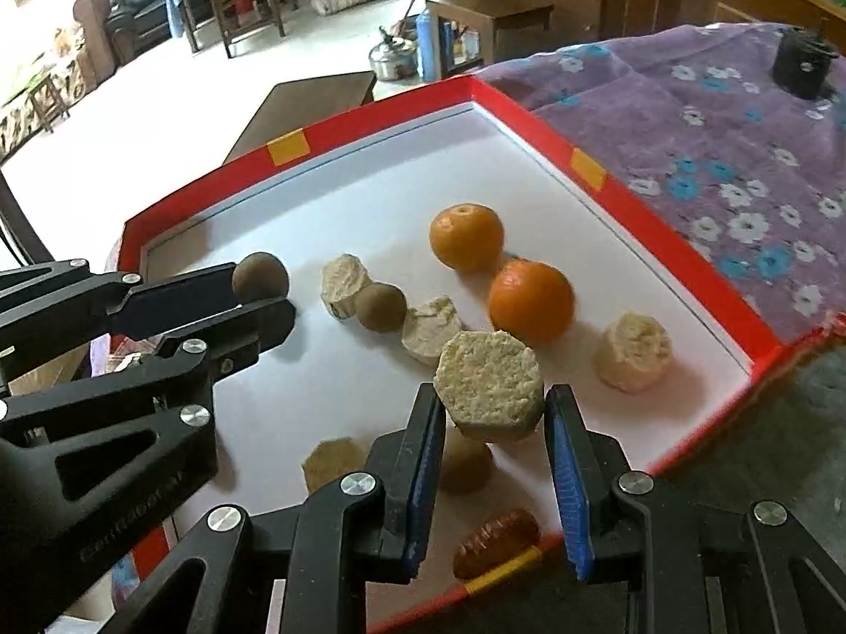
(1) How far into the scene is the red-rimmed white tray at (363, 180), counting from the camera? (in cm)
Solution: Around 25.7 cm.
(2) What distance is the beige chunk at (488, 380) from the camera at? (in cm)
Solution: Around 10.7 cm.
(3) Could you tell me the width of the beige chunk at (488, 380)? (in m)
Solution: Around 0.027 m.
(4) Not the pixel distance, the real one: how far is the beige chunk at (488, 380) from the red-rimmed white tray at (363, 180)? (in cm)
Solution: Around 18.8 cm.
